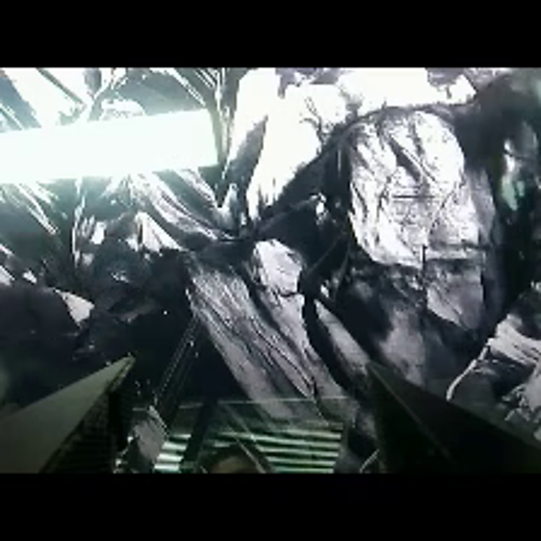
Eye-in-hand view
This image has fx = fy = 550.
The 3D distance between the point at (208, 339) and the point at (211, 271) comes to 4.7 cm.
The 3D distance between the point at (346, 126) and the point at (78, 276) comes to 18.0 cm.
The 3D distance between the point at (153, 455) and the point at (184, 271) comes to 14.8 cm.
